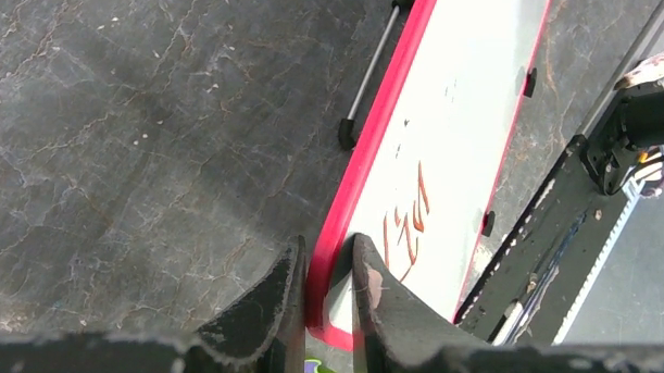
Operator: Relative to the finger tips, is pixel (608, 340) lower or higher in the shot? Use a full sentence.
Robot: In the shot, pixel (608, 340) appears lower than the finger tips.
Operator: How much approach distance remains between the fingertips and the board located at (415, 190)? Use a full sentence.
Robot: The axial distance from the jaws to the board located at (415, 190) is 1.5 in.
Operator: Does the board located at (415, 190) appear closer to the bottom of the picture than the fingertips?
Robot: No.
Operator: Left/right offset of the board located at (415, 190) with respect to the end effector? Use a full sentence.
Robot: Seen from the wrist camera, the board located at (415, 190) is offset from the fingertips by 1.3 in to the right.
